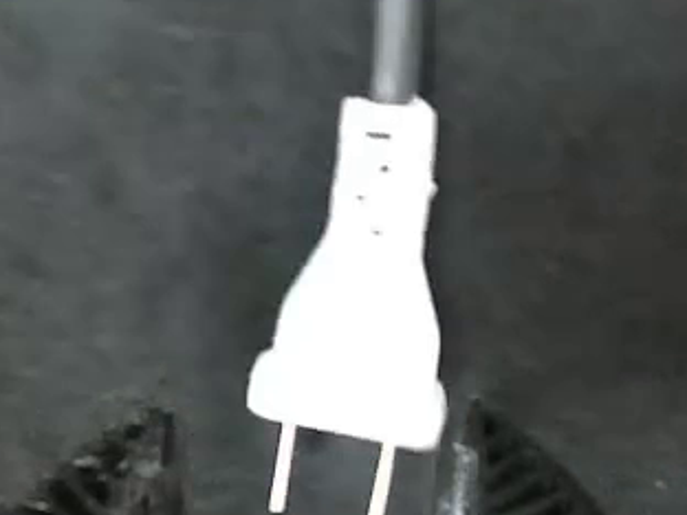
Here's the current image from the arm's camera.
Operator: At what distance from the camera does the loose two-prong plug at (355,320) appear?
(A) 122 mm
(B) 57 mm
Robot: A
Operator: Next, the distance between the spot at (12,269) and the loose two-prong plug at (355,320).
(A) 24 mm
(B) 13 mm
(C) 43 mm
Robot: C
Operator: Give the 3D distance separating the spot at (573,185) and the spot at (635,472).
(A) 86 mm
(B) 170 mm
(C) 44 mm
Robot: C
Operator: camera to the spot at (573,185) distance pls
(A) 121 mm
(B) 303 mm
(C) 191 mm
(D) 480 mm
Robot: A
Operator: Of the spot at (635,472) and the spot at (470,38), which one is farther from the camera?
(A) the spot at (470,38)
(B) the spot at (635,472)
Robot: B
